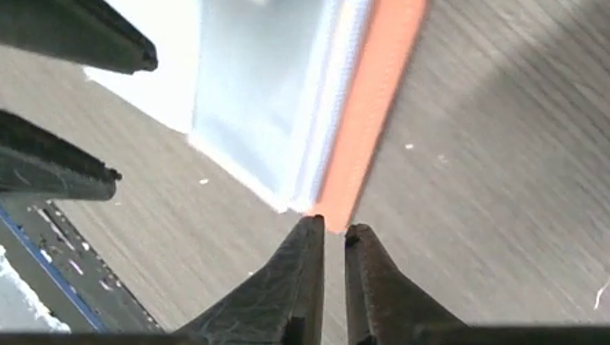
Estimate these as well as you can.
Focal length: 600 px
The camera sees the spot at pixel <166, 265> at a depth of 33 cm.
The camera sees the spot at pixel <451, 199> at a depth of 20 cm.
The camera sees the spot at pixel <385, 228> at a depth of 22 cm.
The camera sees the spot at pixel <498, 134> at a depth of 18 cm.
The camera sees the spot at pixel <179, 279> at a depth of 33 cm.
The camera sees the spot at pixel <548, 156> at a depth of 17 cm.
